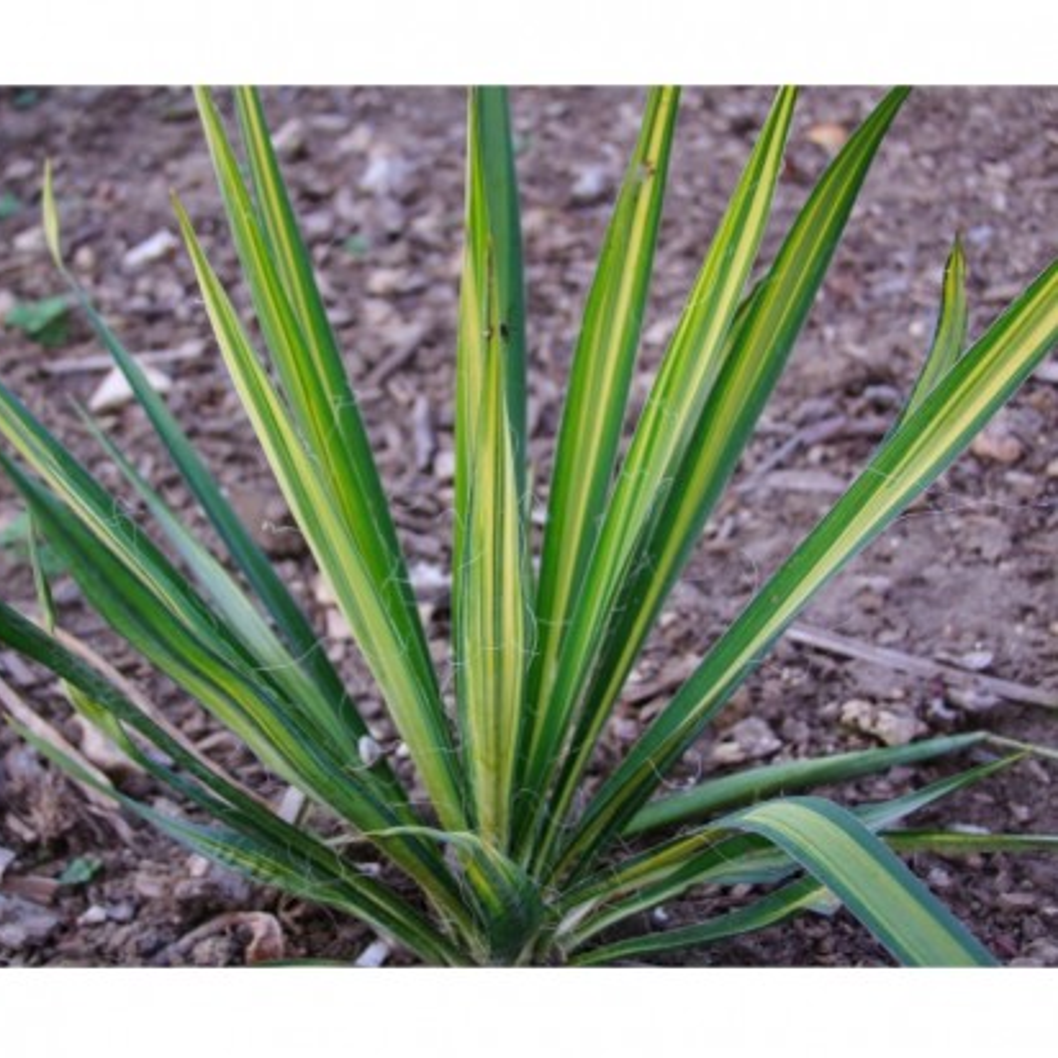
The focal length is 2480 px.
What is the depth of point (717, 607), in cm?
122.7
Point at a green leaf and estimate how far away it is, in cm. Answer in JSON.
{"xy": [656, 453], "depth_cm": 91.0}
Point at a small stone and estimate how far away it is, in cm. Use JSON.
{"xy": [1, 918], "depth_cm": 106.4}
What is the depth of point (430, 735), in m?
0.94
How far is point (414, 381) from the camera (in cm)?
142.1
